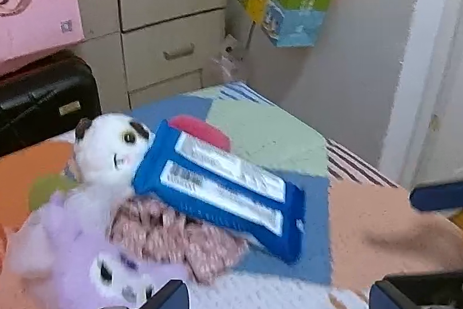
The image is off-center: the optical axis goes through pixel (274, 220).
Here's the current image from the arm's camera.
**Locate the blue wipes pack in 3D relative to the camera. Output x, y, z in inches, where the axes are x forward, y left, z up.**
(11.9, 1.8, 0.1)

